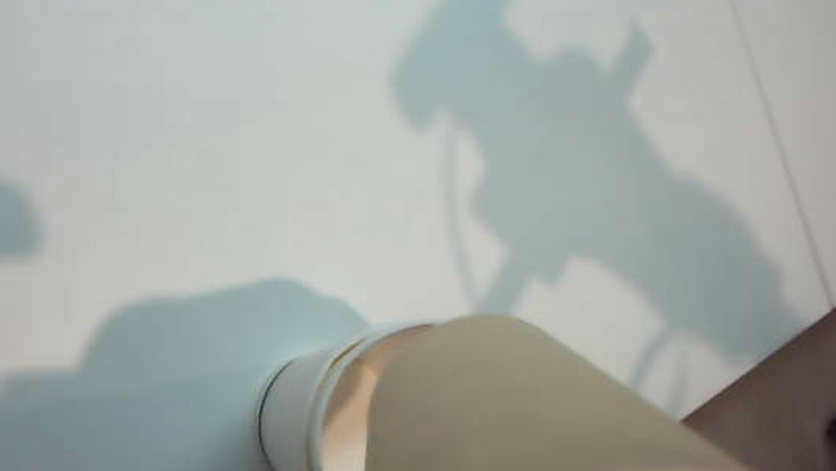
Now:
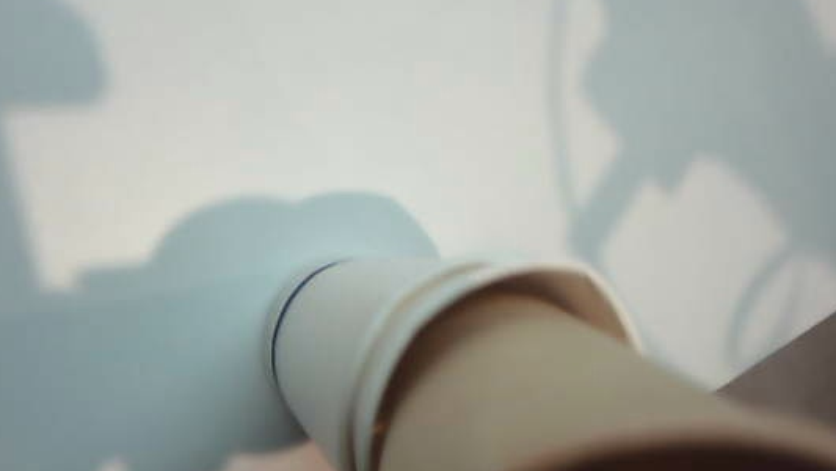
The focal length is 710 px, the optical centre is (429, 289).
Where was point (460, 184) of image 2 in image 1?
[381, 286]
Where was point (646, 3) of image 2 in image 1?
[516, 147]
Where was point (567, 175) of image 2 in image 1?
[466, 275]
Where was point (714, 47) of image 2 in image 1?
[575, 175]
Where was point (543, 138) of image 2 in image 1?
[444, 249]
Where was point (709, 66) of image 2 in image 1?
[573, 189]
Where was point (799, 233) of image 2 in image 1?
[670, 313]
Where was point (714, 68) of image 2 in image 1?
[577, 190]
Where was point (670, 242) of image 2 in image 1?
[559, 324]
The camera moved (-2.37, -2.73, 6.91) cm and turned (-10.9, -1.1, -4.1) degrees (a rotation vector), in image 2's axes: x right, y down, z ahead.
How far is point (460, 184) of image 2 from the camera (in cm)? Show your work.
Same point in image 1: (381, 286)
Lens distortion: small
Without the rotation = (381, 286) rotated by (10.9, 1.1, 4.1) degrees = (399, 146)
Disparity in x = 399 - 460 = -61 px
Pixels from centre = 399 - 429 = -30 px
Depth = (focal length * move right - pixels from centre * move ahead) / disparity = (710 * (-2.37) - (-30) * 6.91) / (-61) = (-1682.7 - (-207.3)) / (-61) = -1475.4 / (-61) = 24.2 cm
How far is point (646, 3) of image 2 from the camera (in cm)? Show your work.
Same point in image 1: (516, 147)
Lens distortion: small
Without the rotation = (516, 147) rotated by (10.9, 1.1, 4.1) degrees = (551, 6)
Disparity in x = 551 - 646 = -95 px
Pixels from centre = 551 - 429 = 122 px
Depth = (focal length * move right - pixels from centre * move ahead) / disparity = (710 * (-2.37) - 122 * 6.91) / (-95) = (-1682.7 - 843.02) / (-95) = -2525.72 / (-95) = 26.6 cm
